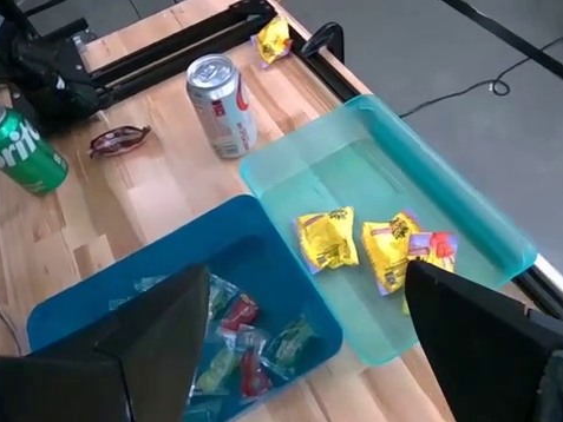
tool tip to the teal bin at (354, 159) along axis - 38.5cm
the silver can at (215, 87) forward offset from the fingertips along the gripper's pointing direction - 34.0cm
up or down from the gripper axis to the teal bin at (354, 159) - down
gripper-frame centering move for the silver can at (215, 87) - left by 7.8cm, up by 3.5cm
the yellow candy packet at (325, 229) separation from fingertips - 32.0cm
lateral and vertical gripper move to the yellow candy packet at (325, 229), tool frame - right by 4.3cm, down by 11.3cm
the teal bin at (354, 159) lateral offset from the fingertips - right by 8.8cm
